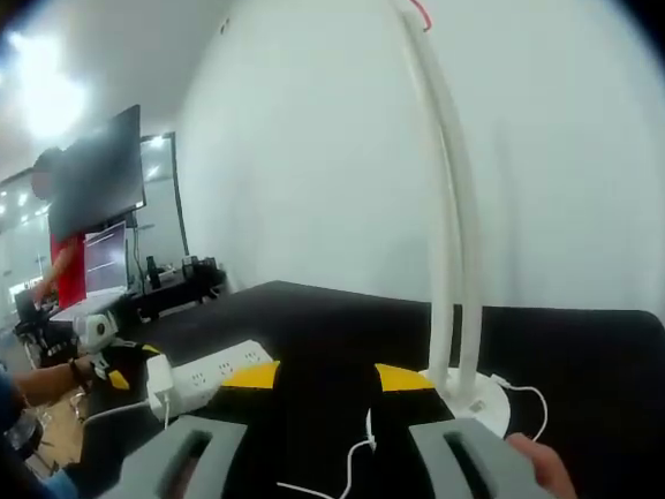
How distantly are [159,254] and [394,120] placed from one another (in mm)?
2739

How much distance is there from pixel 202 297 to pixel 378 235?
130.3 cm

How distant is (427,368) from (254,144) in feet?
3.13

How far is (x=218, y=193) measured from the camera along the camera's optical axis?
1.30 meters

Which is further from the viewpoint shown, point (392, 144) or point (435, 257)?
point (392, 144)

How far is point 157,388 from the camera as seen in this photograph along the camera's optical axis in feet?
0.61

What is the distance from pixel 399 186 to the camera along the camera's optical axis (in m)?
0.49

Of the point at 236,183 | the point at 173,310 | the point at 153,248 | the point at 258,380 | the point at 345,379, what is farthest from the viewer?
the point at 153,248

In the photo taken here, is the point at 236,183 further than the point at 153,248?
No

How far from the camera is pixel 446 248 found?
0.15 m

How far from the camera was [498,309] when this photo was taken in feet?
1.19

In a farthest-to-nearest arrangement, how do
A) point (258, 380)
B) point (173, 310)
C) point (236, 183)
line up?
point (173, 310) > point (236, 183) > point (258, 380)

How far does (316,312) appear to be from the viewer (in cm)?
55.2

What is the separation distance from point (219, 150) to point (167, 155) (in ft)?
5.70

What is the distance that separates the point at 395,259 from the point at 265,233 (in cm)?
59.2

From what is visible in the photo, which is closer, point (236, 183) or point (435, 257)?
point (435, 257)

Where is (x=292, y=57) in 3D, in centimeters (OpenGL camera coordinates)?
(-13.1, 64.7, -62.1)

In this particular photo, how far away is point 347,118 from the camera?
1.771 feet

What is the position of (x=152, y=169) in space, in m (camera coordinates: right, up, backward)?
(-2.057, 0.932, -2.134)

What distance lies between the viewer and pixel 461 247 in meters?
0.16

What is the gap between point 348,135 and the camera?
552 mm

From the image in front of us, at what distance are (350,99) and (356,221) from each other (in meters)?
0.31

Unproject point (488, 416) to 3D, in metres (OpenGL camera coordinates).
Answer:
(0.145, -0.152, -0.150)
